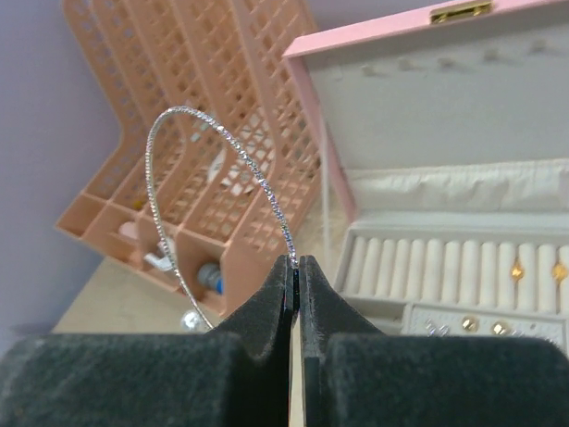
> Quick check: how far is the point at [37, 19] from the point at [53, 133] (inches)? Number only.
5.9
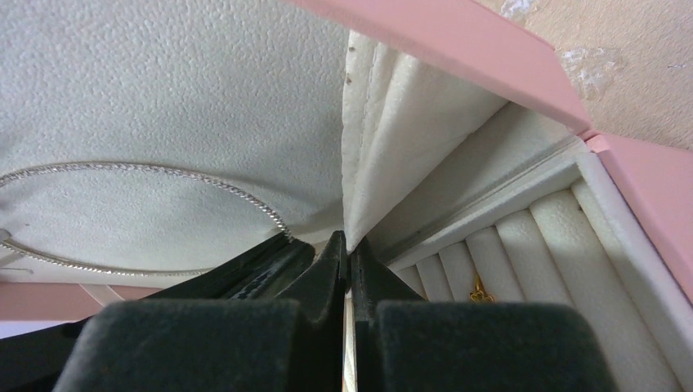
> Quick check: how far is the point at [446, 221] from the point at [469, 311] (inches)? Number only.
3.2
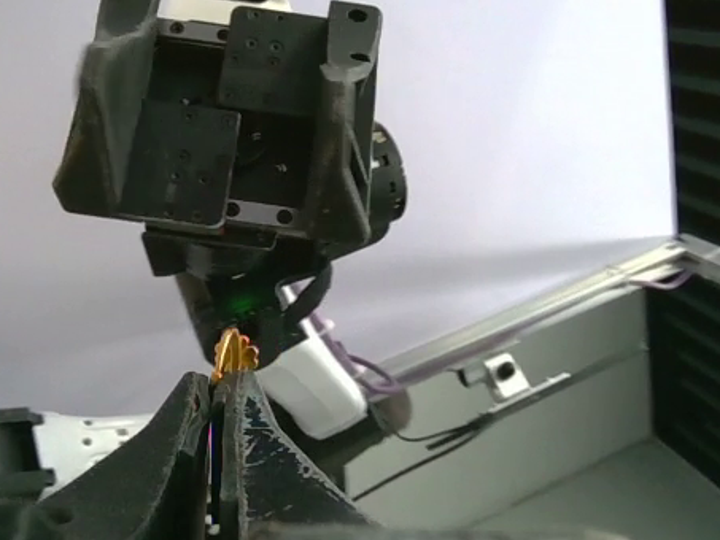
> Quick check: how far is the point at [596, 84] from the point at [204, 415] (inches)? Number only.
33.0
